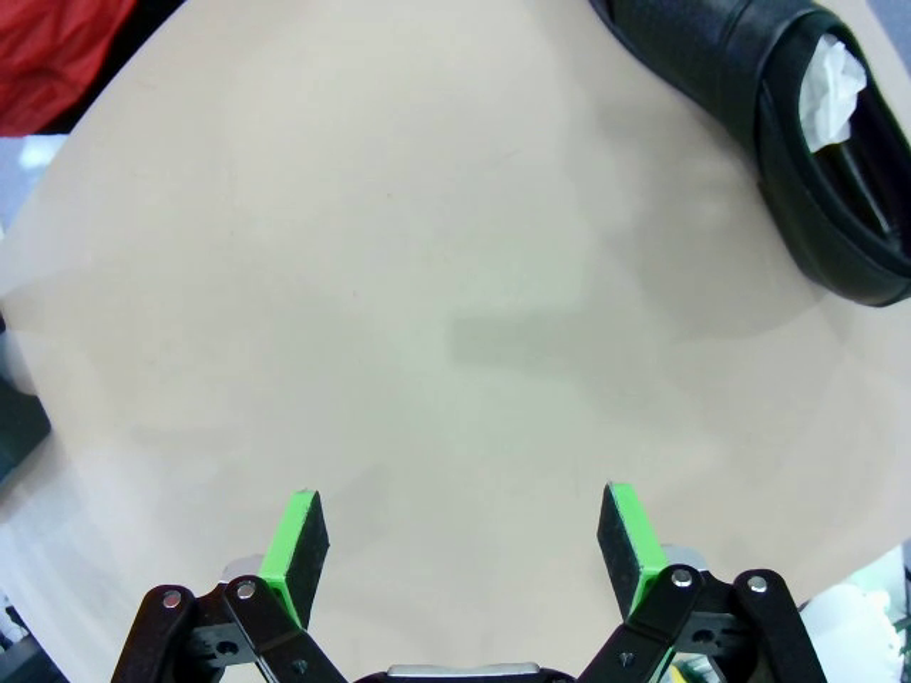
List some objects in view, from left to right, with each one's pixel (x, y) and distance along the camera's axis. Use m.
- black plastic object: [24, 423], 0.361 m
- white crumpled tissue: [833, 81], 0.147 m
- black plastic object: [843, 214], 0.157 m

